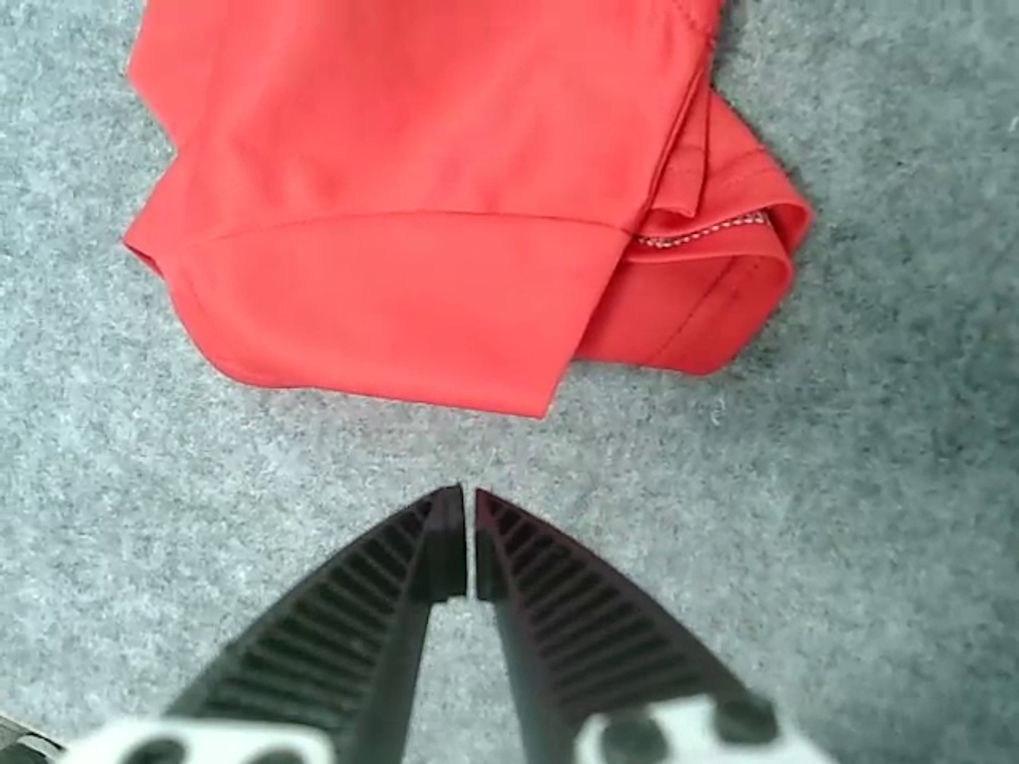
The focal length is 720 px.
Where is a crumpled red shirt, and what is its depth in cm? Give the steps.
Pixel: (432, 191)
Edge pixels: (142, 209), (808, 209)
Apparent span = 808 - 142 = 666 px
Physical span ≈ 18.6 cm
Distance from the camera = focal length * physical span / apparent span = 720 * 18.6 / 666 = 20.1 cm
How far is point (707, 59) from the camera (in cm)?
18.1
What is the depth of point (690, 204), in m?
0.19
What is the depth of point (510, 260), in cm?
18.9
